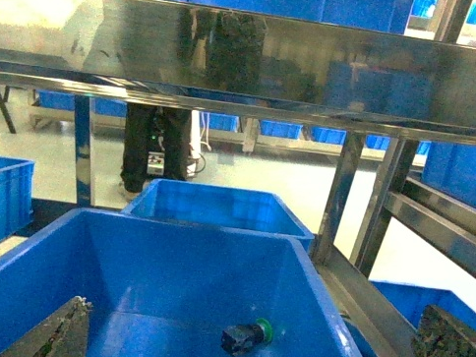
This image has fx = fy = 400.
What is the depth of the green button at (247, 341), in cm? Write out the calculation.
True span ~ 4.0 cm
Opposite edges: (244, 325), (250, 351)
Span in the image = sqrt((250 - 244)**2 + (351 - 325)**2) = 27 px
Depth = focal length * true span / span in the image = 400 * 4.0 / 27 = 59.3 cm
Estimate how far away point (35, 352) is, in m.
0.075
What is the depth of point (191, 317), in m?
0.650
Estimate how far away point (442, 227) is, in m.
0.749
